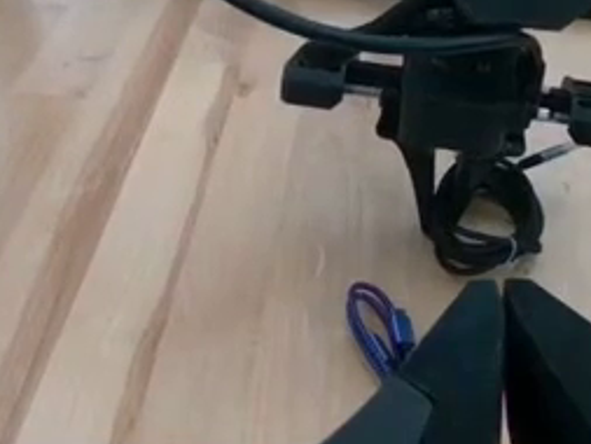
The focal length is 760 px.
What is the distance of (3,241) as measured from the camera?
1.370ft

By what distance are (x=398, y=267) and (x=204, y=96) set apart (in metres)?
0.188

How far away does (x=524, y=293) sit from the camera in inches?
3.77

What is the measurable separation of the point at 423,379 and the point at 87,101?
46.4 centimetres

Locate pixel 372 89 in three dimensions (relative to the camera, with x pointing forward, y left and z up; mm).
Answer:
(375, -39, 67)

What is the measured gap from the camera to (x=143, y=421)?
0.343m

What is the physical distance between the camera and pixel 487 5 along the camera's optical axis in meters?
0.264

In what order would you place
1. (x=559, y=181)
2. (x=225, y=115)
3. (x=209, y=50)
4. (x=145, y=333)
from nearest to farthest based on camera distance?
(x=145, y=333) → (x=559, y=181) → (x=225, y=115) → (x=209, y=50)

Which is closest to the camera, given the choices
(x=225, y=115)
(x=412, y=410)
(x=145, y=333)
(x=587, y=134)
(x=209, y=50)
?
(x=412, y=410)

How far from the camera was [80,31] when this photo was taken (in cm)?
56.1

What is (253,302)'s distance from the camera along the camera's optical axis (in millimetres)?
389

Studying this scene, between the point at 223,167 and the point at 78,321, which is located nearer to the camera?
the point at 78,321

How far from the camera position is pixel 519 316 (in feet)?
0.286

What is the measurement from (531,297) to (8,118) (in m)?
0.452

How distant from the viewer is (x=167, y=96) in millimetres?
508

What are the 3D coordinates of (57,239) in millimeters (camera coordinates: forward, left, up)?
(419, 121, -8)

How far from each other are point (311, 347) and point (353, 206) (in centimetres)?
10.0

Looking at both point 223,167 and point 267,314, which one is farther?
point 223,167

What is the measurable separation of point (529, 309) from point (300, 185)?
364mm

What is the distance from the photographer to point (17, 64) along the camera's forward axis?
0.531 metres

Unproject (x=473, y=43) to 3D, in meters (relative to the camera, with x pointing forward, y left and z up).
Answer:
(0.294, -0.072, 0.072)

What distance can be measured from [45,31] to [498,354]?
542 millimetres

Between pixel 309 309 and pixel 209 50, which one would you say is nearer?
pixel 309 309
